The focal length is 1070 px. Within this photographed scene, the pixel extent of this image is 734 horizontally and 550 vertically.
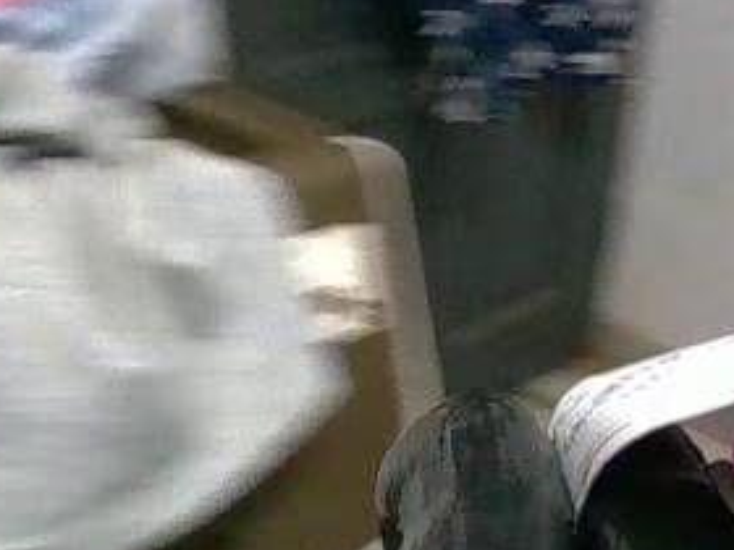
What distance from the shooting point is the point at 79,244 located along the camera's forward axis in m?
0.360

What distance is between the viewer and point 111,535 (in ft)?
1.146

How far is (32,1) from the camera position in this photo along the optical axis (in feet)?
1.546

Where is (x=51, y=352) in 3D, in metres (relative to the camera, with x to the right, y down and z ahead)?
(-0.097, 0.025, 0.337)

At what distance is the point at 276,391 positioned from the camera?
1.283 feet

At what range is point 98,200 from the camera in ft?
1.215

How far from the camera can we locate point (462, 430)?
8.2 cm

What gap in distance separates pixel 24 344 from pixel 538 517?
0.291 meters

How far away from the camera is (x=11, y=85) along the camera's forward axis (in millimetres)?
386

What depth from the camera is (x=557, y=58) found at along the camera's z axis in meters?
1.183

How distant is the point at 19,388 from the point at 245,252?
102 millimetres

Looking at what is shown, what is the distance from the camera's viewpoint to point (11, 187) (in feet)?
1.201

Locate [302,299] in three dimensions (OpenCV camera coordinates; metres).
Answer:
(-0.025, 0.011, 0.422)

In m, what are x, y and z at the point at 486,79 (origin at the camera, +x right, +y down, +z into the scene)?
(0.117, -0.186, 1.061)
